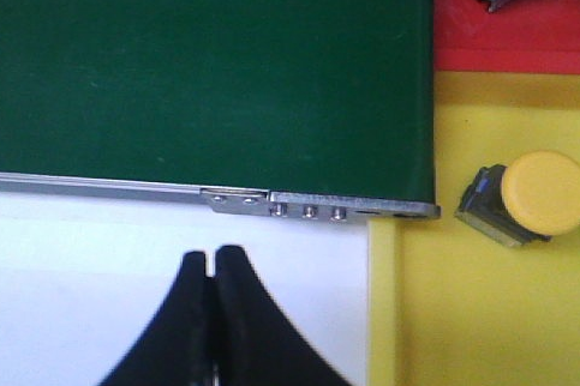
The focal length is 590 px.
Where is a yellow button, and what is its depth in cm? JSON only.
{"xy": [544, 185], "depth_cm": 26.3}
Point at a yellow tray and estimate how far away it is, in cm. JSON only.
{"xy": [483, 327], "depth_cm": 32.1}
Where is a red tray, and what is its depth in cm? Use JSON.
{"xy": [539, 34], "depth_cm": 35.9}
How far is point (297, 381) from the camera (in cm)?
7.0
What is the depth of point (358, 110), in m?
0.29
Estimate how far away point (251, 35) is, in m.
0.30
